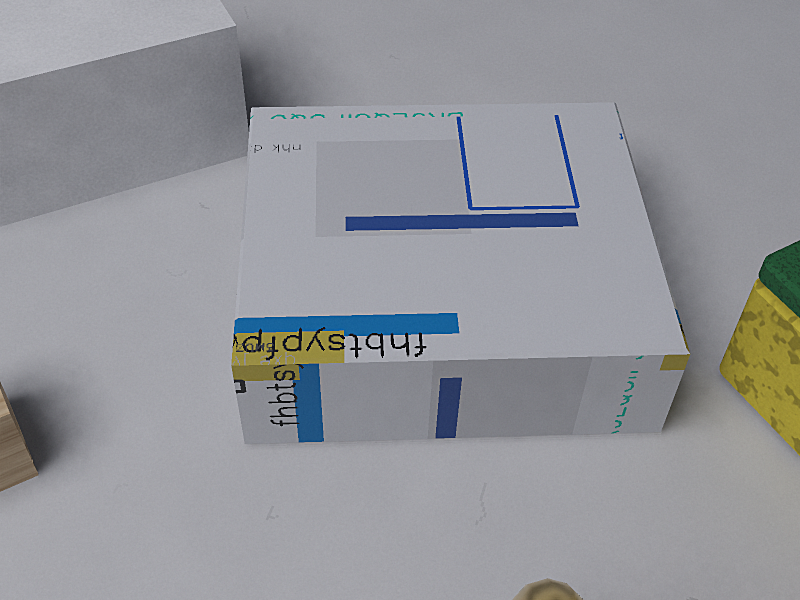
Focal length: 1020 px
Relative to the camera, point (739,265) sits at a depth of 25.8cm.
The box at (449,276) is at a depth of 21.4cm.
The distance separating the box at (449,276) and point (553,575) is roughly 6.4cm.
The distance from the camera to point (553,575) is 20.2cm.
